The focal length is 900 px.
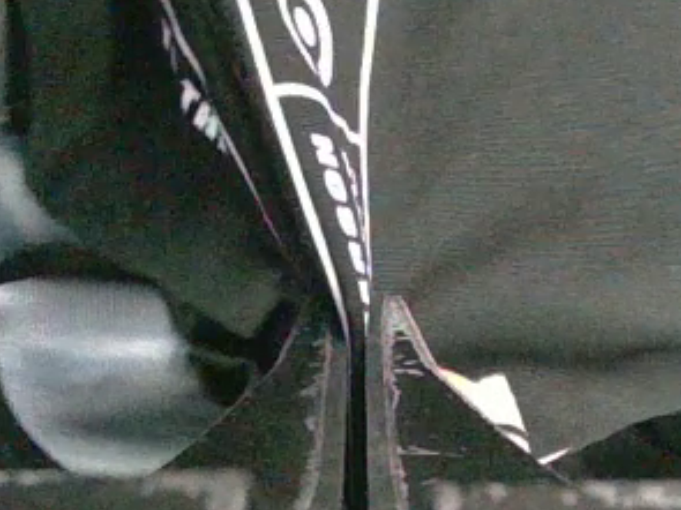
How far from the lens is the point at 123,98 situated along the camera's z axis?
0.573 feet

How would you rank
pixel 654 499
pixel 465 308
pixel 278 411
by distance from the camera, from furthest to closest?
pixel 465 308, pixel 278 411, pixel 654 499

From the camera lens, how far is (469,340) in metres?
0.188

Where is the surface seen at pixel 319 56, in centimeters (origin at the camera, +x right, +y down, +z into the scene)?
(-0.3, -3.1, 13.7)

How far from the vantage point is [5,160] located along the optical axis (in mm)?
187

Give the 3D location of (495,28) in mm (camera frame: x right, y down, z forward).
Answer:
(35, -50, 194)

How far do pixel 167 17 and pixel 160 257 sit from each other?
0.158ft

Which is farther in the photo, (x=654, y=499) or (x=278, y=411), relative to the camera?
(x=278, y=411)

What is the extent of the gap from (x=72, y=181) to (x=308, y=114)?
6.6 centimetres

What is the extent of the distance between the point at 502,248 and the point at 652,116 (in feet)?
0.167

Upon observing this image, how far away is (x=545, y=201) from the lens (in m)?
0.197

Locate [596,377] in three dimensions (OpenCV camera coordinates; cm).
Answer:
(5.6, 2.6, 19.3)

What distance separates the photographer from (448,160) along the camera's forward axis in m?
0.191

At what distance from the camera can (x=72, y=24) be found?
16.8 cm

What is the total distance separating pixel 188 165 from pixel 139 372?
0.187ft

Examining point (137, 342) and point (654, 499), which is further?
point (137, 342)

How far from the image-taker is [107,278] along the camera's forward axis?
206 mm

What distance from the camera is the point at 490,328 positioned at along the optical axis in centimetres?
18.9

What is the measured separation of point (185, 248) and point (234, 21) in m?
0.061

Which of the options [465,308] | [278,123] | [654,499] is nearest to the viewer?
[654,499]

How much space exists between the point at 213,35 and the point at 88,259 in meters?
0.081

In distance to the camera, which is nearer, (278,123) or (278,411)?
(278,411)

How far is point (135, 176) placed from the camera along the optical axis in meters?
0.177
